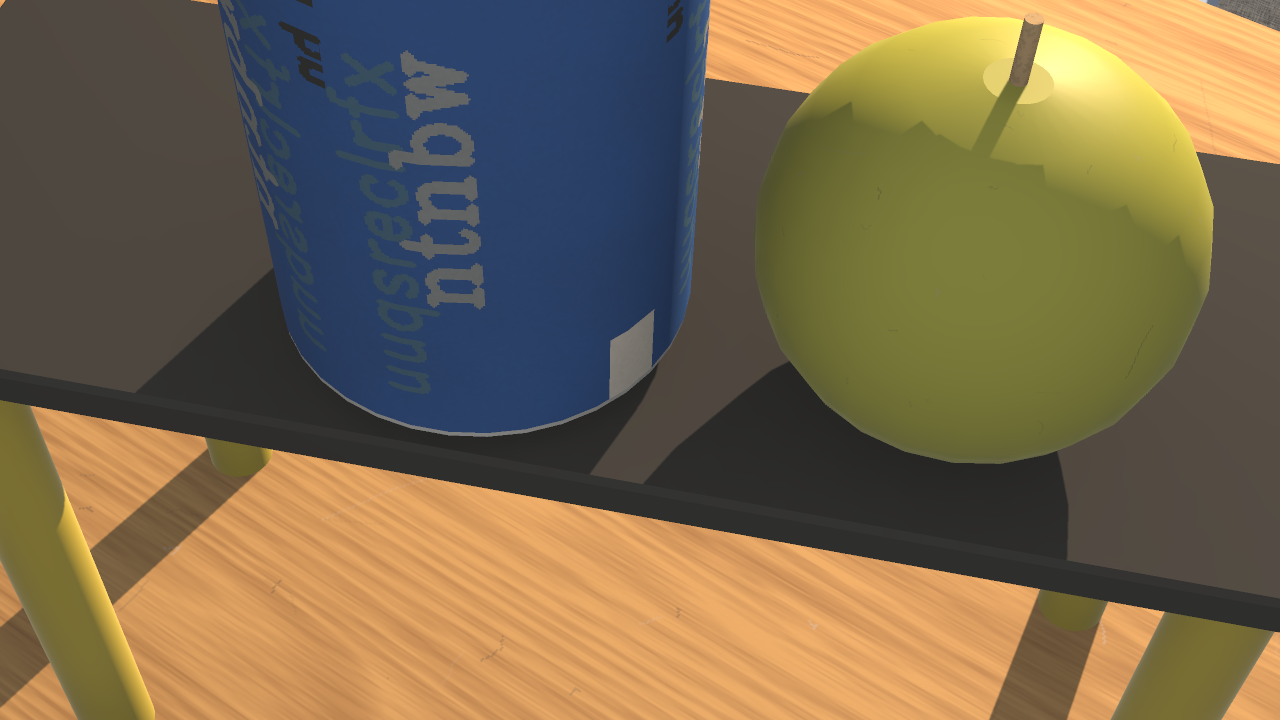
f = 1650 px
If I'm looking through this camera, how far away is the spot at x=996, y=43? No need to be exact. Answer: about 22 centimetres
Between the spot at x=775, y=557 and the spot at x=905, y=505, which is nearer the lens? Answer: the spot at x=905, y=505
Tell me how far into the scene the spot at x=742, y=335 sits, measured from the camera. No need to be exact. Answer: about 27 centimetres
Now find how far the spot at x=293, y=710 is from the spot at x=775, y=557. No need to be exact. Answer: about 12 centimetres
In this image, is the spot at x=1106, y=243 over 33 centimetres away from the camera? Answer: no
